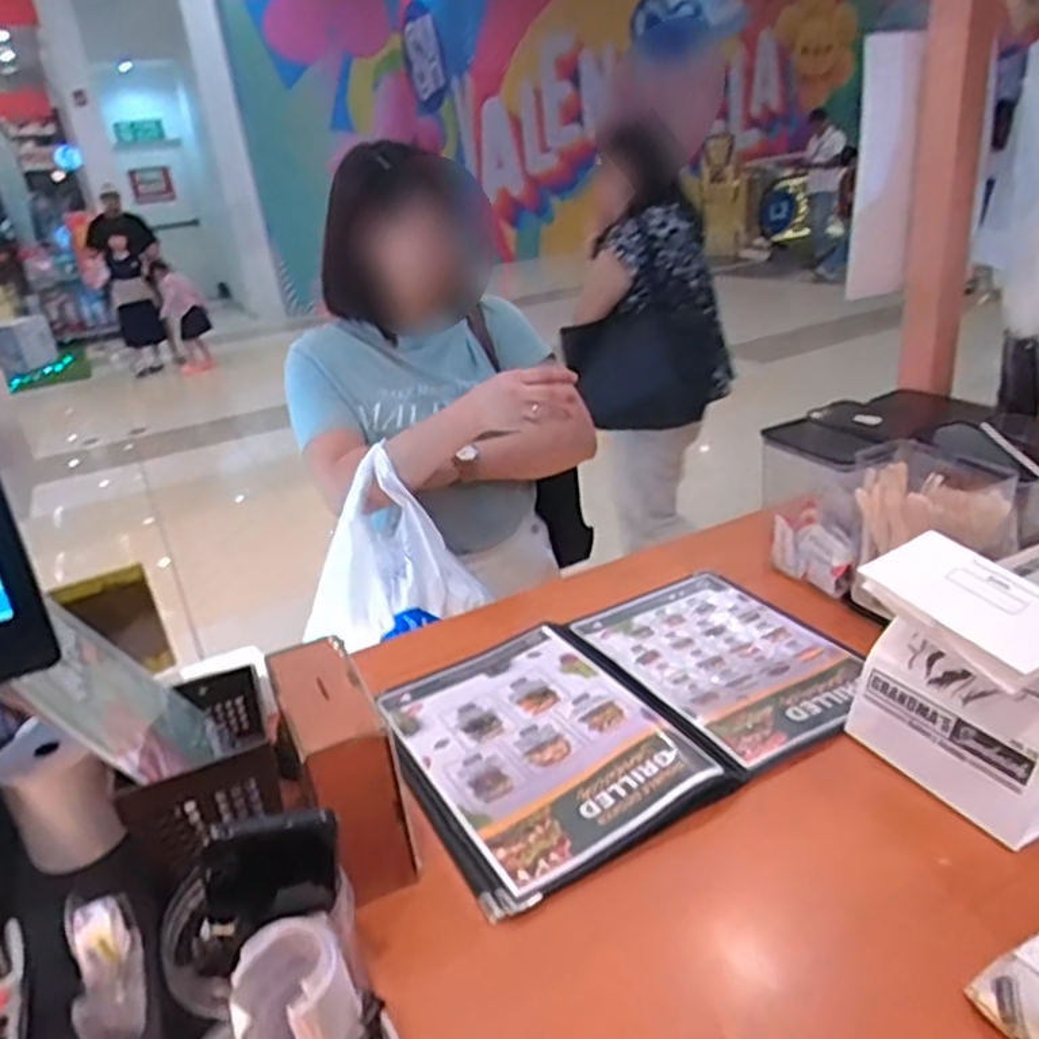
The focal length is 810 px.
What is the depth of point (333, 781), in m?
0.618
